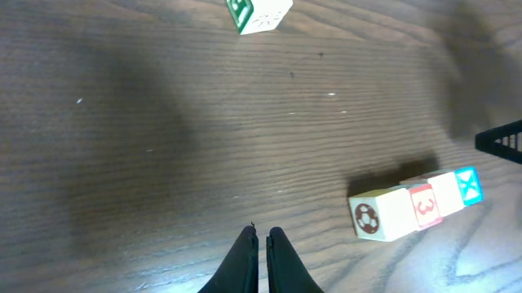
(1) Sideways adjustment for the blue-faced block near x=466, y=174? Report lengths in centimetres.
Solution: 17.3 centimeters right
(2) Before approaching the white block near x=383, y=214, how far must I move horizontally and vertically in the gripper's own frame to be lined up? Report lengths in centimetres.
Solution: 8.2 centimeters right and 4.7 centimeters down
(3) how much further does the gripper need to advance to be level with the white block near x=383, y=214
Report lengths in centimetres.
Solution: 6.9 centimeters
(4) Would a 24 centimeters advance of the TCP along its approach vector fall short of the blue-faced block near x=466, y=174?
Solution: no
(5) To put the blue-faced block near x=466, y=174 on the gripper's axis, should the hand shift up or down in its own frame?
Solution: down
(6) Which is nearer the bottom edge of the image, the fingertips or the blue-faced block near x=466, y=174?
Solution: the fingertips
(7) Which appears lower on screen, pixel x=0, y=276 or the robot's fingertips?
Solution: pixel x=0, y=276
